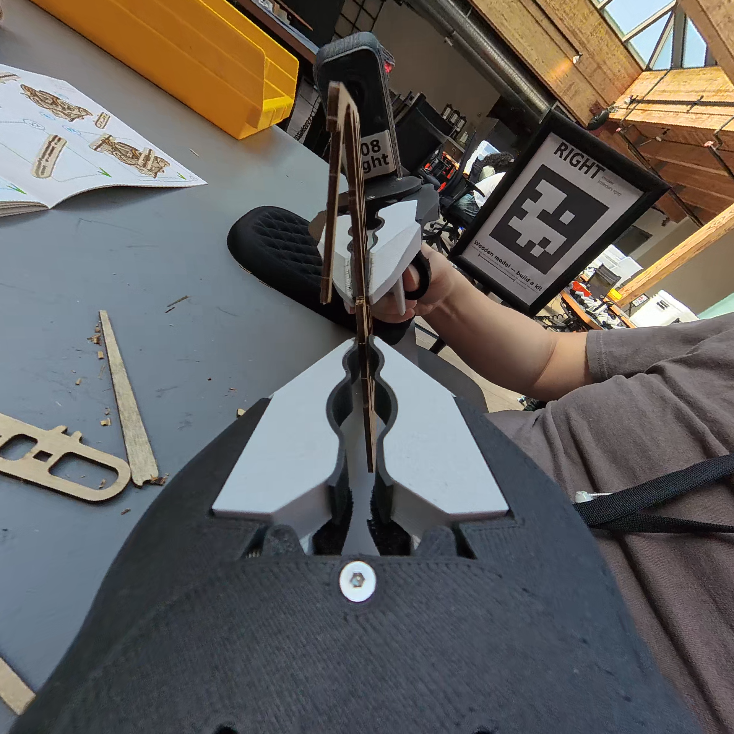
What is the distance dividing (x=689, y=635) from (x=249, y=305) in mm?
353

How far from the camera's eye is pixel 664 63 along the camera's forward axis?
4.874 m

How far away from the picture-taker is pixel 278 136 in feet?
1.772

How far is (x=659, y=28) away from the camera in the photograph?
4616mm

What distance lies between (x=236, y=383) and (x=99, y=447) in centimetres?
6.8

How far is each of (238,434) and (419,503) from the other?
0.050 m

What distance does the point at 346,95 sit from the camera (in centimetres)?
10.9

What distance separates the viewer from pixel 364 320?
0.445 feet

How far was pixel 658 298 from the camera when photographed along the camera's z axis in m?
3.557

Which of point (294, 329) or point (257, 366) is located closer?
point (257, 366)

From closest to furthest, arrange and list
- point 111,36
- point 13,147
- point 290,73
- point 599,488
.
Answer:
point 13,147 → point 599,488 → point 111,36 → point 290,73

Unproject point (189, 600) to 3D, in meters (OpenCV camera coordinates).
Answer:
(-0.028, 0.037, 0.048)

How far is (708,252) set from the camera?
4783 millimetres

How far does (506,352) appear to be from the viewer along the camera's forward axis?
0.363 metres

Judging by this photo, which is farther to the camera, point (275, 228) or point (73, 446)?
point (275, 228)

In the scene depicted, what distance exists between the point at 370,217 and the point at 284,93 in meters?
0.496

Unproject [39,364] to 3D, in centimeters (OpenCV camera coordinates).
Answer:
(-14.0, -0.1, 13.1)

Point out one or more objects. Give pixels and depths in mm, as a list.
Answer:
- counter (139, 278): 188 mm
